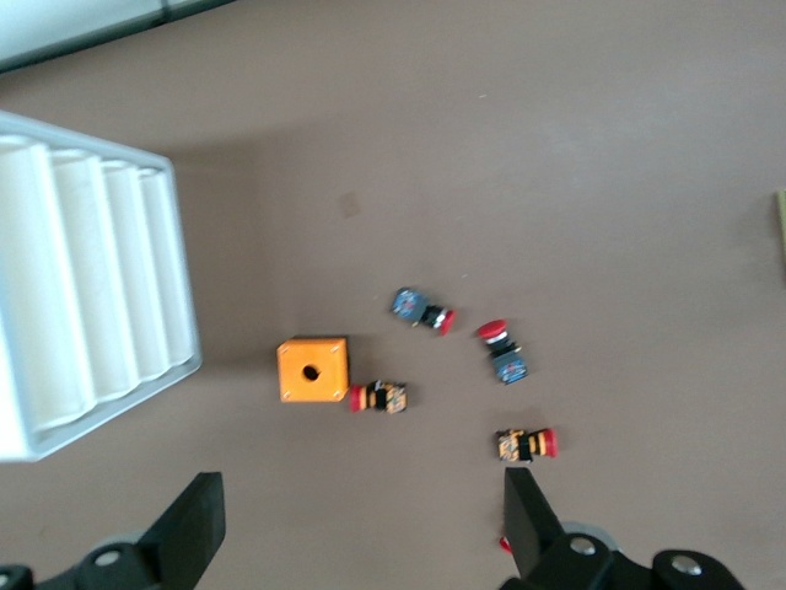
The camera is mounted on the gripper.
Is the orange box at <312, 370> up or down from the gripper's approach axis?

It's down.

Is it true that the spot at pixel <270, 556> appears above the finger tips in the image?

No.

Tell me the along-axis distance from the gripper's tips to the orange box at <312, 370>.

Approx. 17.0 in.

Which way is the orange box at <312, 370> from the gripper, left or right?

Left, no doubt.

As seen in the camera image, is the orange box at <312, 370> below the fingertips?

No.

